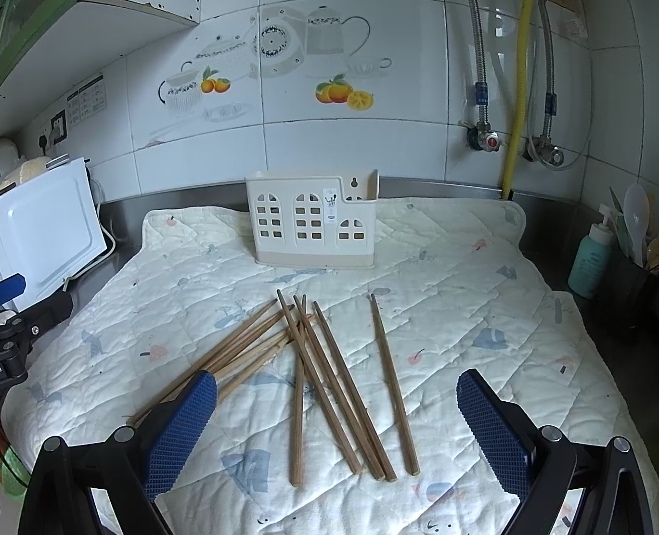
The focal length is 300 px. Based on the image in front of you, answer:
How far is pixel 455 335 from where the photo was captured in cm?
30.6

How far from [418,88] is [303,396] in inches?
19.56

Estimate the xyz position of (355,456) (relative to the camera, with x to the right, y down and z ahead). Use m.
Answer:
(0.019, 0.143, 0.192)

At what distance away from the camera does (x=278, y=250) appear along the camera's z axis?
45.9 cm

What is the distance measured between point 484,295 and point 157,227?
2.102 feet

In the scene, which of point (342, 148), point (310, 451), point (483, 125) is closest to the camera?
point (310, 451)

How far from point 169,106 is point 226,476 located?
2.085 ft

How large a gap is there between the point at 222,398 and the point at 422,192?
1.473 feet

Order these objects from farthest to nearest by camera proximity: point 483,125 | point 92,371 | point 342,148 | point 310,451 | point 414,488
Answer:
point 342,148 → point 483,125 → point 92,371 → point 310,451 → point 414,488

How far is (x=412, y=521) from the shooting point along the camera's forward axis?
140mm

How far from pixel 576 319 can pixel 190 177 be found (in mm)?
727

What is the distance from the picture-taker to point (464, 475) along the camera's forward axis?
0.543 feet

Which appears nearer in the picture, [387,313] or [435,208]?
[387,313]

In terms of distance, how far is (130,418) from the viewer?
21.2 centimetres

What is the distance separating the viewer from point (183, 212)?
557 mm

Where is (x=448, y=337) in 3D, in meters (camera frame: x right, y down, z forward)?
(0.133, 0.077, 0.305)

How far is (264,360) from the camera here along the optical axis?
0.942 ft

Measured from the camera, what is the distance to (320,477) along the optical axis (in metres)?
0.179

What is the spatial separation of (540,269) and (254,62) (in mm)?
639

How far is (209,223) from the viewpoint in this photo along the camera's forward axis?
55.9 cm

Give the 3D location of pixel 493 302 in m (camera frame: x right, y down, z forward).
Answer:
(0.222, 0.045, 0.355)

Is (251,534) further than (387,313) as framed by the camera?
No
